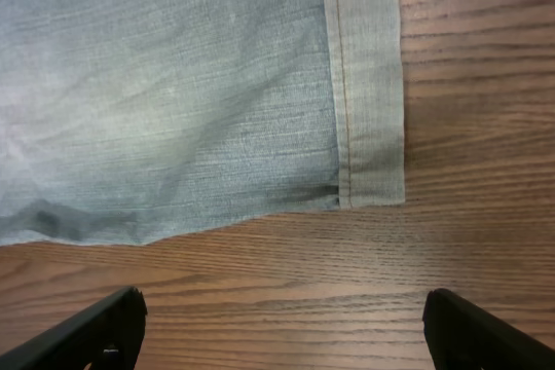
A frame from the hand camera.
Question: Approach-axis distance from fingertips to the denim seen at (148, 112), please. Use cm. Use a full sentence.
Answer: The denim seen at (148, 112) lies ahead of the gripper tips, along the gripper axis, by 14.8 cm.

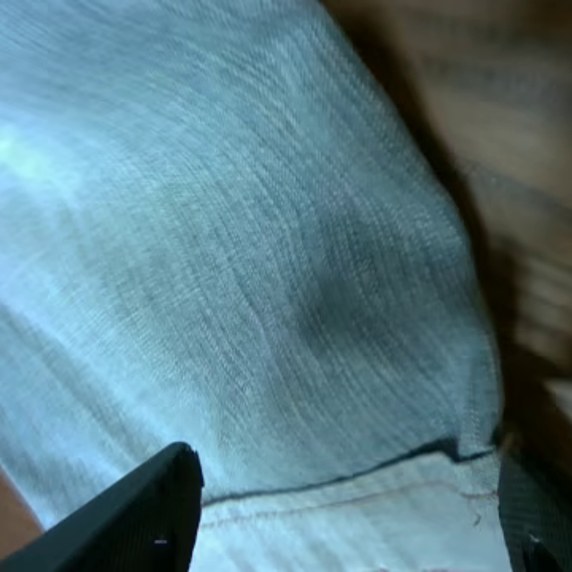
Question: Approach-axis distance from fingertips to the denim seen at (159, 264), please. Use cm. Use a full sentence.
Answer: The denim seen at (159, 264) lies ahead of the gripper tips, along the gripper axis, by 5.8 cm.

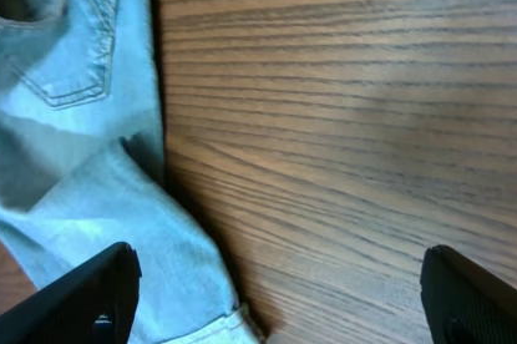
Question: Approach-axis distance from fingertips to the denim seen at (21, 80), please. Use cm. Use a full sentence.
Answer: The denim seen at (21, 80) lies ahead of the gripper tips, along the gripper axis, by 23.2 cm.

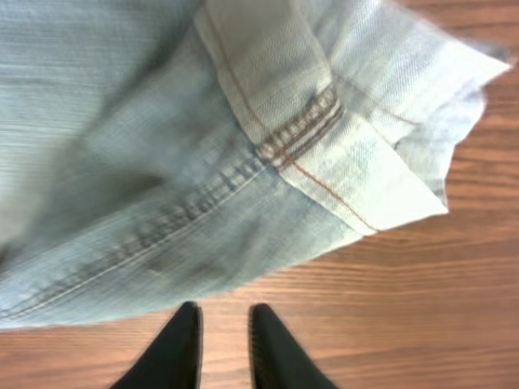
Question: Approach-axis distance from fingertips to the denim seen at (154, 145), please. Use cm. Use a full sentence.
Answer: The denim seen at (154, 145) lies ahead of the gripper tips, along the gripper axis, by 8.4 cm.

